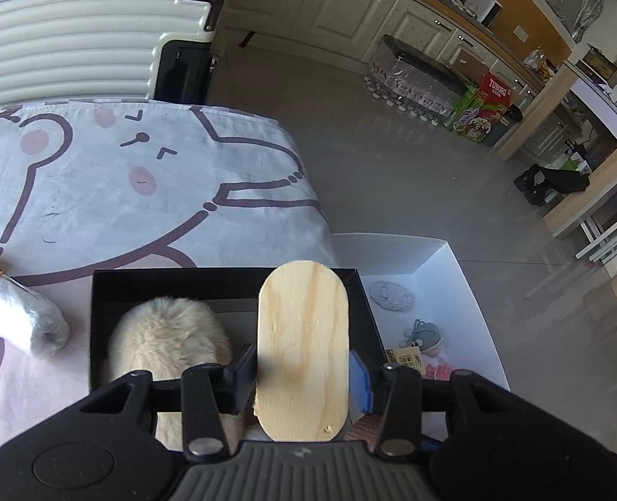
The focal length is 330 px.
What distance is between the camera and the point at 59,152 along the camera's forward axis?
288mm

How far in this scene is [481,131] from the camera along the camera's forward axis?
1393mm

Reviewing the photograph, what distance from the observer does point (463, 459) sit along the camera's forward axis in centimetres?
4.9

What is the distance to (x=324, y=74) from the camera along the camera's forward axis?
1.151 meters

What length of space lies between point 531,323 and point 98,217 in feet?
3.362

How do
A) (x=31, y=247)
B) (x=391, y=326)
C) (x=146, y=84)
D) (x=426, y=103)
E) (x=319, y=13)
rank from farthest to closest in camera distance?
(x=426, y=103), (x=319, y=13), (x=391, y=326), (x=146, y=84), (x=31, y=247)

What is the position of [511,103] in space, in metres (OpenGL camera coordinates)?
(1.010, 0.760, -1.277)

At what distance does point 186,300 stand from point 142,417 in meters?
0.140

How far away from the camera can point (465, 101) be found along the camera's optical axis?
120.9 centimetres

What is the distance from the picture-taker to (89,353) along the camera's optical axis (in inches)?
5.67

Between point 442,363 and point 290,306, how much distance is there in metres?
0.481

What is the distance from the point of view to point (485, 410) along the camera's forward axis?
0.249 feet

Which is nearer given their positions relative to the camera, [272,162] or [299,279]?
[299,279]

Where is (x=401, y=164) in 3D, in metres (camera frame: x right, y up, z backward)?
(0.281, 0.265, -0.935)

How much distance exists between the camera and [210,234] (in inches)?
12.06

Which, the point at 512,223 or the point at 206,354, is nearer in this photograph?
the point at 206,354

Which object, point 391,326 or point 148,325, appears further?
point 391,326

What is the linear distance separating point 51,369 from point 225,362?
0.478 feet

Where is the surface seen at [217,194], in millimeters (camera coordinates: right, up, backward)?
(-98, 62, -340)

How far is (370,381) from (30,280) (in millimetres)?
281

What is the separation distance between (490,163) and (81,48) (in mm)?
1610

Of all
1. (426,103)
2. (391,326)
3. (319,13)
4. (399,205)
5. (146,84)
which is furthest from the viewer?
(426,103)

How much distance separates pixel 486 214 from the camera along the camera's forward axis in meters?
1.011
